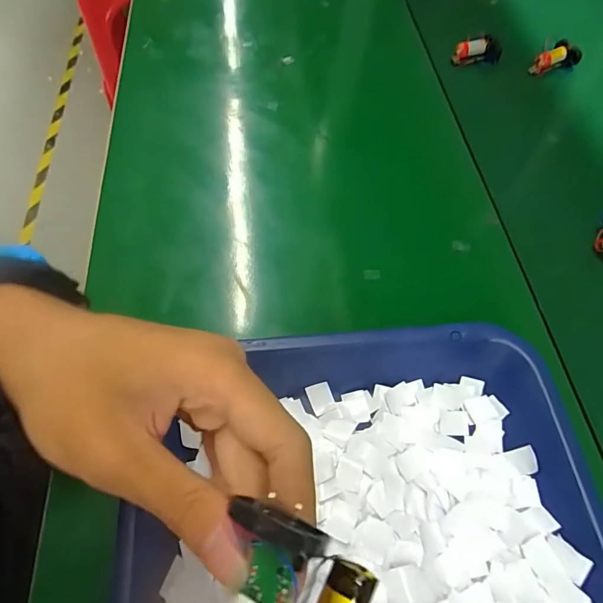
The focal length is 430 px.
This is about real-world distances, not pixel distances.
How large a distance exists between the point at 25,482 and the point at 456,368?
0.285m

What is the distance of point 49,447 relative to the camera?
14.6 centimetres

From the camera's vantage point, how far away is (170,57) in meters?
0.475

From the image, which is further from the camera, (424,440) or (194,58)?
(194,58)

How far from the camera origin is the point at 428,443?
26.6 cm

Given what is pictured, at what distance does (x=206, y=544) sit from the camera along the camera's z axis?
0.139 metres

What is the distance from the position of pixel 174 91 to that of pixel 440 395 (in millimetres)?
389

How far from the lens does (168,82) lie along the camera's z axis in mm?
449

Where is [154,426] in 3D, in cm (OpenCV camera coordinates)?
(-5.4, 4.5, 15.5)

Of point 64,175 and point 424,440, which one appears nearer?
point 424,440

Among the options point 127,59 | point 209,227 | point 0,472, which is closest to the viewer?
point 0,472

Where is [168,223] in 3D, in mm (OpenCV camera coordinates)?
(-111, -65, 357)

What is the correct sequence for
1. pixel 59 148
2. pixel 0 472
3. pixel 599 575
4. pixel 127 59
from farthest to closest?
1. pixel 59 148
2. pixel 127 59
3. pixel 0 472
4. pixel 599 575

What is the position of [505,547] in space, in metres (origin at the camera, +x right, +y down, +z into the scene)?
(0.111, 0.134, 0.232)

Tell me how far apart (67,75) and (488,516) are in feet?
6.717

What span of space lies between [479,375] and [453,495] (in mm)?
81

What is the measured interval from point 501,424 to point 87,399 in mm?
241

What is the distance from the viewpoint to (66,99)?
5.442 ft

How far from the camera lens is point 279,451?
144mm

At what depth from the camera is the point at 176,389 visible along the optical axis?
14.5 centimetres

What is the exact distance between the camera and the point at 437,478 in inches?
9.97

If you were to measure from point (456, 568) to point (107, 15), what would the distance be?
5.017ft
